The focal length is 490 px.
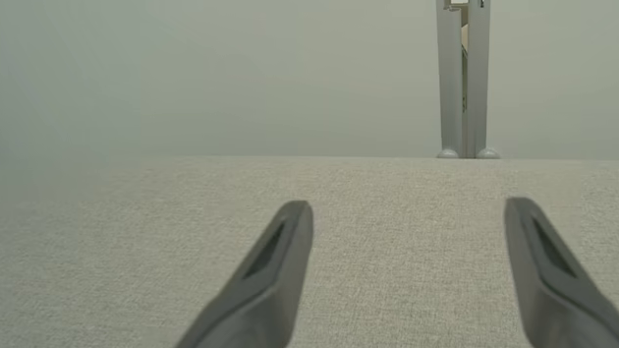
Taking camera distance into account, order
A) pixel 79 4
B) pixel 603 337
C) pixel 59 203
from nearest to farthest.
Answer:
pixel 603 337, pixel 59 203, pixel 79 4

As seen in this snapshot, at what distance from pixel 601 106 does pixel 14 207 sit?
2.457 feet

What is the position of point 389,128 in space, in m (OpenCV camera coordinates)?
(0.136, -0.076, 0.802)

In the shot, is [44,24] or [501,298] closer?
[501,298]

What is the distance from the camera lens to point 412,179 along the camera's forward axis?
0.452m

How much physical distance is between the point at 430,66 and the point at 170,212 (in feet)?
1.504

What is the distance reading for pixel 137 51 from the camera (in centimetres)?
89.2

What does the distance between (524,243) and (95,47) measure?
3.124 feet

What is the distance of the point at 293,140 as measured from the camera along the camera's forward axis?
87.1 centimetres

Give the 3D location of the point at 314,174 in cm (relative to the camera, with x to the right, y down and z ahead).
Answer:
(0.8, 0.1, 49.6)

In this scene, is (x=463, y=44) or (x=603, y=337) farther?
(x=463, y=44)

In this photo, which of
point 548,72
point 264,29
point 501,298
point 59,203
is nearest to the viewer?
point 501,298

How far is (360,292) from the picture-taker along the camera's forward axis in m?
0.320

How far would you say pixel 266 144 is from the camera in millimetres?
893

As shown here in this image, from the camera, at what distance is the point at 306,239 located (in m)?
0.102

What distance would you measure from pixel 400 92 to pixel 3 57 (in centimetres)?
74.6

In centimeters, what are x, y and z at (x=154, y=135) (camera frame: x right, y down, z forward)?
(-28.1, -7.2, 96.5)

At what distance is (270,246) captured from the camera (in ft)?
0.320

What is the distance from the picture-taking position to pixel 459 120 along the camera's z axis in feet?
2.484

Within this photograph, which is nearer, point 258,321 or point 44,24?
point 258,321

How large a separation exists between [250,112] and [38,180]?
0.362 metres

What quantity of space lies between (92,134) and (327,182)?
693 mm

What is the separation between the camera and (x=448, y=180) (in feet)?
1.450
